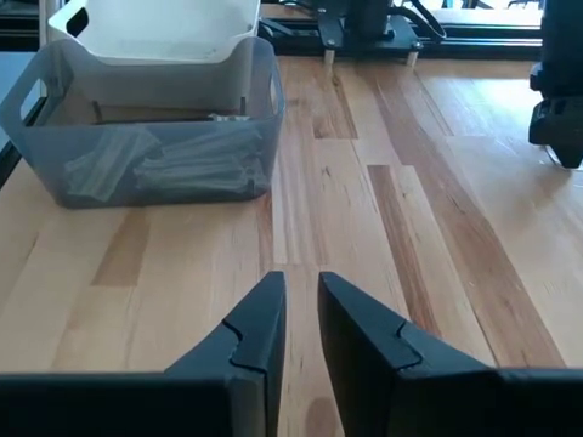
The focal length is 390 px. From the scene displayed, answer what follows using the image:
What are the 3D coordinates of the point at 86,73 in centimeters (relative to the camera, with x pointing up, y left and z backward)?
(13.5, 19.1, -35.4)

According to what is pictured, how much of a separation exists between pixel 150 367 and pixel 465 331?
19.5 centimetres

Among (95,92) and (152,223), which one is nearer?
(152,223)

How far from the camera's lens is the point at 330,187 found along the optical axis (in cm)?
34.0

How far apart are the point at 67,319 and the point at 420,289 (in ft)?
0.763

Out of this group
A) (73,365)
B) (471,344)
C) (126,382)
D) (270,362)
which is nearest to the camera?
(126,382)

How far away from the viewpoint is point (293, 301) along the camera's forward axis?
261 mm

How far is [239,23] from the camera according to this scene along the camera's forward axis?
1.460ft

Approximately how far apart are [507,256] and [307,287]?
15.3 cm

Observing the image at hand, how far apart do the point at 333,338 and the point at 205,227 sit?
22.3 cm

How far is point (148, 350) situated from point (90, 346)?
0.035 metres

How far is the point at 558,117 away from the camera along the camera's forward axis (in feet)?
1.147

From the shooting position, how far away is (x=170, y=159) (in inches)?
11.14

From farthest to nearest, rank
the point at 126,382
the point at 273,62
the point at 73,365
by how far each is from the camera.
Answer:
the point at 273,62
the point at 73,365
the point at 126,382

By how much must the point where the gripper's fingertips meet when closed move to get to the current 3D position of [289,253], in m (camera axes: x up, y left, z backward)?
(-0.006, 0.006, -0.178)

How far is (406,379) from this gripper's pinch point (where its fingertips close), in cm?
5.4

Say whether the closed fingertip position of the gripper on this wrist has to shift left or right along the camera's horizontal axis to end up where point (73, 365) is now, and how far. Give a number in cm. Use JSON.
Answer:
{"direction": "left", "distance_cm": 13.1}

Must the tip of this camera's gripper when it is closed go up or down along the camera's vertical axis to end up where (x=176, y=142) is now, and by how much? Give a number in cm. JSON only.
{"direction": "up", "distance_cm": 7.3}

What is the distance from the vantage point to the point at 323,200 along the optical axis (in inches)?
12.88

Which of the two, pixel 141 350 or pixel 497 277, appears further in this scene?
pixel 497 277

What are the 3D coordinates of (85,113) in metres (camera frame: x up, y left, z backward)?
(0.103, 0.202, -0.373)

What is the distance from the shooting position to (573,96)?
0.344 meters

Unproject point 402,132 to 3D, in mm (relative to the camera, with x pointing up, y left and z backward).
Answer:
(86, -111, -402)

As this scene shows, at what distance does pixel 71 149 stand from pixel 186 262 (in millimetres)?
112

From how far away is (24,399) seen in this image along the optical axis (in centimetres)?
3.3

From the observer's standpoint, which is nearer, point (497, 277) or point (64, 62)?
point (497, 277)

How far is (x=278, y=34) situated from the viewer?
50.2cm
